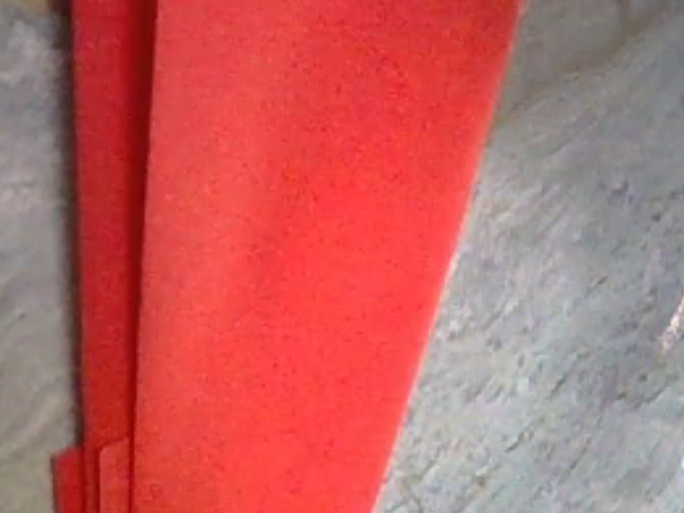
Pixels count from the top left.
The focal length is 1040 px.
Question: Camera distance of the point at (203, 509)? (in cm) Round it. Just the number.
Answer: 9

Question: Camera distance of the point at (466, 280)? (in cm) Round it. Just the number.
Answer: 11

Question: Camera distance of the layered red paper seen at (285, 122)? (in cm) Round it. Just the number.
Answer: 8

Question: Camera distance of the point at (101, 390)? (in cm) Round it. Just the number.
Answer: 7

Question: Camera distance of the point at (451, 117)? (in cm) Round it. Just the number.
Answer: 10

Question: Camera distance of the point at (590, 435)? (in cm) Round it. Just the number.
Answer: 15

